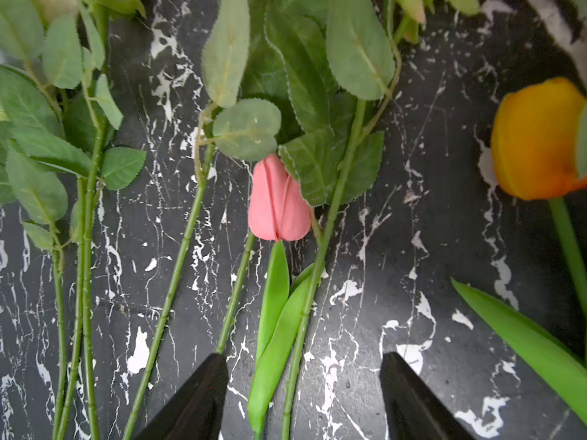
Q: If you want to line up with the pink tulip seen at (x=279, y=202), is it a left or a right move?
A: Left.
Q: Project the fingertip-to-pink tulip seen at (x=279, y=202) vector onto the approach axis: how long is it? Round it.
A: 0.06 m.
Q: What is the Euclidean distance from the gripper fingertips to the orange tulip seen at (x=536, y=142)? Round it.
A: 0.12 m.
